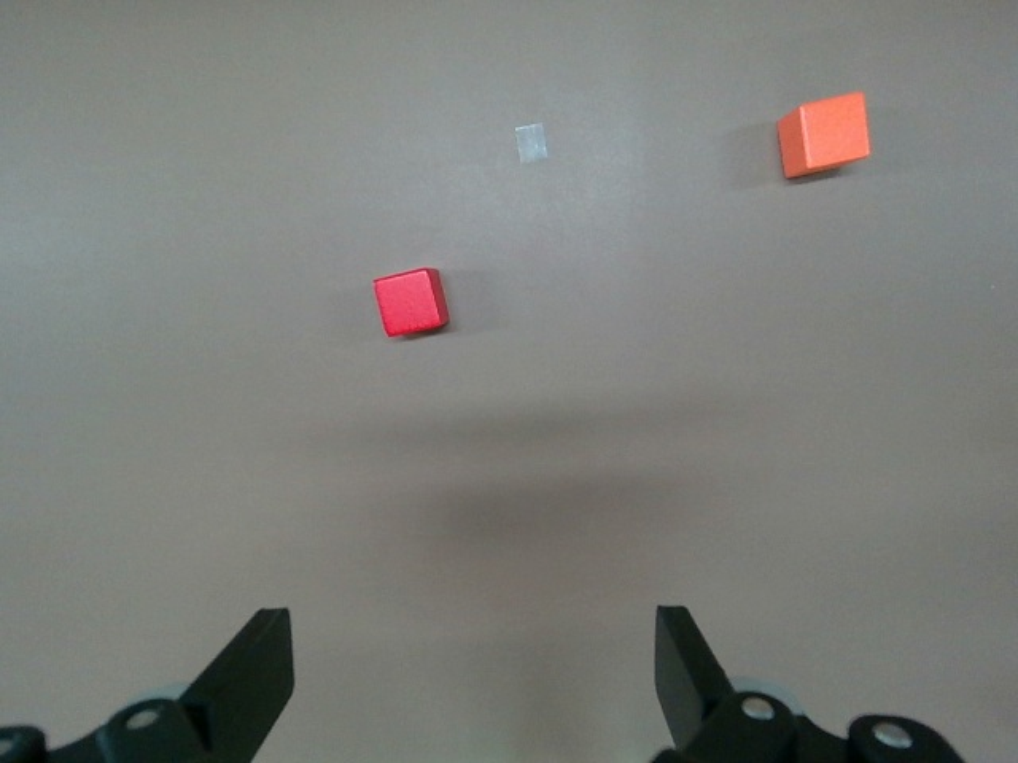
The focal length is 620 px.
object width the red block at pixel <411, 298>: 0.054 metres
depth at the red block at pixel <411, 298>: 0.508 metres
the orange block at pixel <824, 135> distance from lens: 0.481 metres
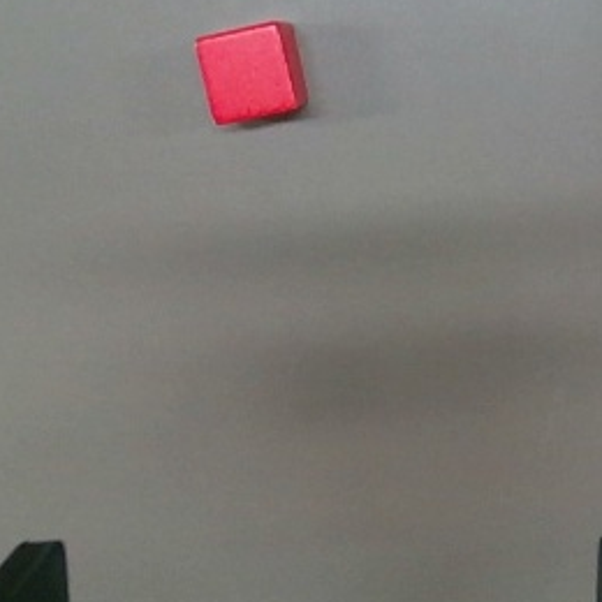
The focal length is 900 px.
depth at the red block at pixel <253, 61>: 0.489 metres
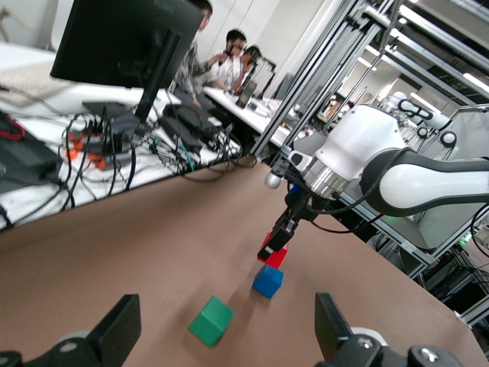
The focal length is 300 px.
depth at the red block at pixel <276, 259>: 0.635 metres
